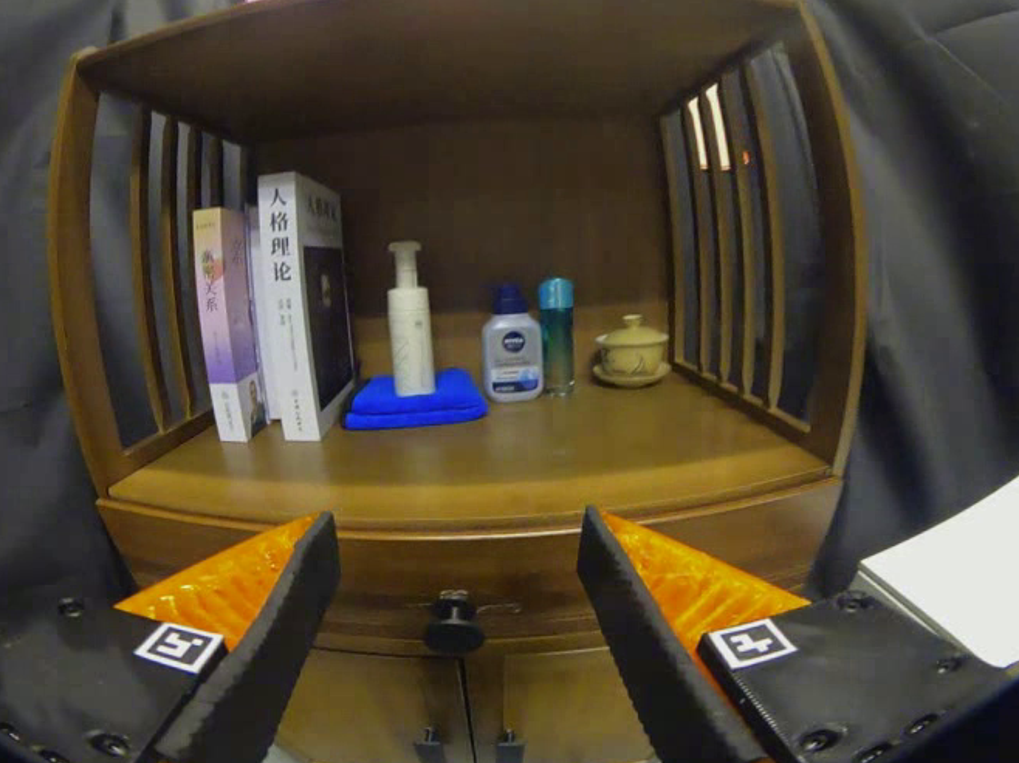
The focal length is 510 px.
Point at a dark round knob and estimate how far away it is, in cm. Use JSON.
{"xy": [457, 635], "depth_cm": 23.9}
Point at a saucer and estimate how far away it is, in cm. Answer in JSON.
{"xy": [615, 379], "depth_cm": 52.9}
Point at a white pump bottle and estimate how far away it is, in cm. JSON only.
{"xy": [409, 318], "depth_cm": 50.6}
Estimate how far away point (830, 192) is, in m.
0.264
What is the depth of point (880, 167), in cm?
77.8
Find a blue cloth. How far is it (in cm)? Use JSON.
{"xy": [381, 410], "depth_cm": 45.1}
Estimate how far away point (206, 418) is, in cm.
43.9
